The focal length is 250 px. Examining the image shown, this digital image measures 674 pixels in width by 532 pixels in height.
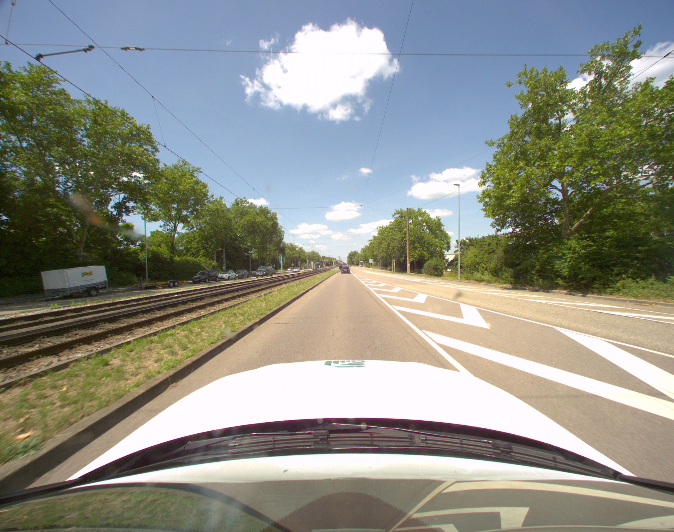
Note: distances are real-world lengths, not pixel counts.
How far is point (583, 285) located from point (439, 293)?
8.15m

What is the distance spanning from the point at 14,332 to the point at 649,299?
69.7ft

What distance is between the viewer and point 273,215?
69817 millimetres

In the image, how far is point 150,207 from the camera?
27.4 meters

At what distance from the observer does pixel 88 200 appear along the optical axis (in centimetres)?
1903

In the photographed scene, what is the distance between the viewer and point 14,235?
17.1 meters

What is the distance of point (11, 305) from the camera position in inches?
534

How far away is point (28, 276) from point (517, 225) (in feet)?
116

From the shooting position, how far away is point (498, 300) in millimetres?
11266

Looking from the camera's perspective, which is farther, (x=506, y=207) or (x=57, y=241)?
(x=57, y=241)

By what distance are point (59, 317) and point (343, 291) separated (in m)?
11.8

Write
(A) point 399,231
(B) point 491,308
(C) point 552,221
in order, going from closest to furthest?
(B) point 491,308, (C) point 552,221, (A) point 399,231

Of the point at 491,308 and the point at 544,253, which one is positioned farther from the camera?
the point at 544,253

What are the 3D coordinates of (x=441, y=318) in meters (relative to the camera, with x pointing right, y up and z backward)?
(2.88, -1.54, -7.29)

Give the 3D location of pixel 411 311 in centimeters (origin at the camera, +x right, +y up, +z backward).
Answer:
(238, -156, -857)

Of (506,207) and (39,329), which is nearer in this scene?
(39,329)

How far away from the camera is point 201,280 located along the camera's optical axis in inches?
1177

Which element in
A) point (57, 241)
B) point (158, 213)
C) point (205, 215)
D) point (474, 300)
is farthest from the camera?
point (205, 215)

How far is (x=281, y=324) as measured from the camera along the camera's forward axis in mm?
6750

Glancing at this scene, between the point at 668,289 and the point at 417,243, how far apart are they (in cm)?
4120

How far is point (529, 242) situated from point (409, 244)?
3303 centimetres

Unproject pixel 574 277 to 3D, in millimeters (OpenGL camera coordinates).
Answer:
(13358, -704, -14464)

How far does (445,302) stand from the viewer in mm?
10472
